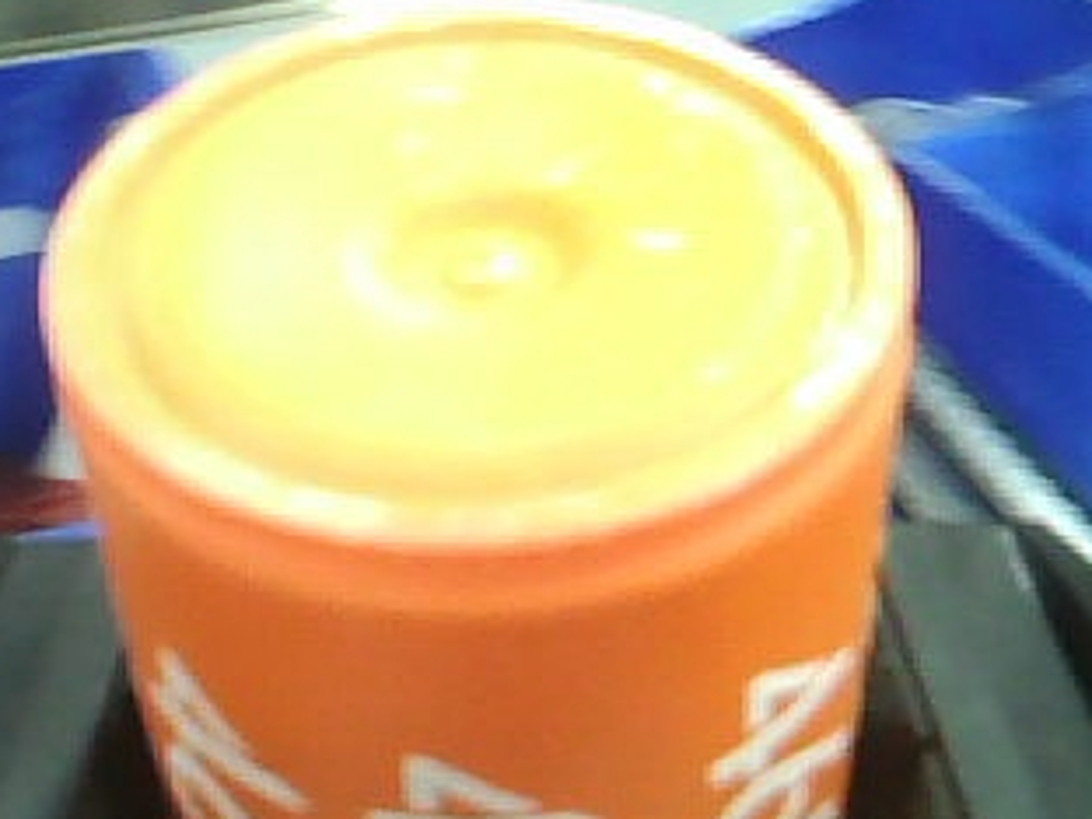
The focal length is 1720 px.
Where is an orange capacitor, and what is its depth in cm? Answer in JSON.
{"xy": [481, 435], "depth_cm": 7.9}
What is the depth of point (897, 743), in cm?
9.4
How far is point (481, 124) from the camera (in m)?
0.096
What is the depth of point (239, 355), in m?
0.083
